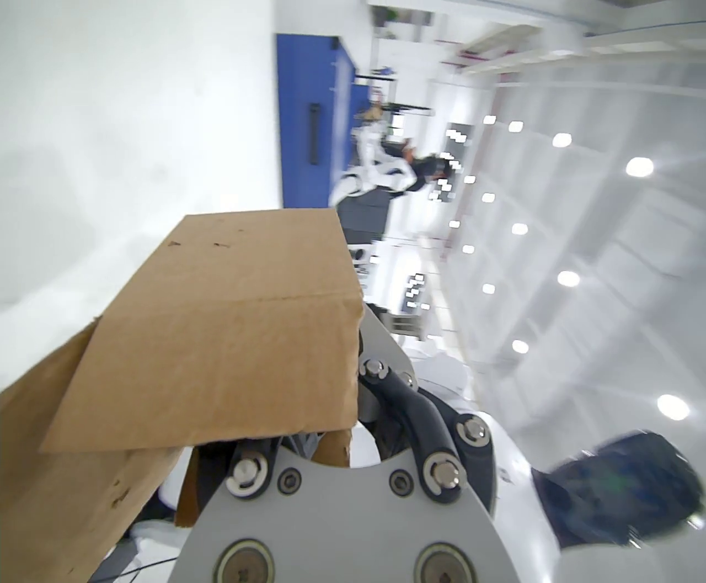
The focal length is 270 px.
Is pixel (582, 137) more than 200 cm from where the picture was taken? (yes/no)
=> yes
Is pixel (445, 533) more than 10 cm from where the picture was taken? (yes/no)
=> no
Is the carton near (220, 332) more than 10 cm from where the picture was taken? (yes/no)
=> no
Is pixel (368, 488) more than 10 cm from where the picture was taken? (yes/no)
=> no
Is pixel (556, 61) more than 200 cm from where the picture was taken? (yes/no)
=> yes
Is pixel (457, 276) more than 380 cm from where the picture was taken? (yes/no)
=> yes
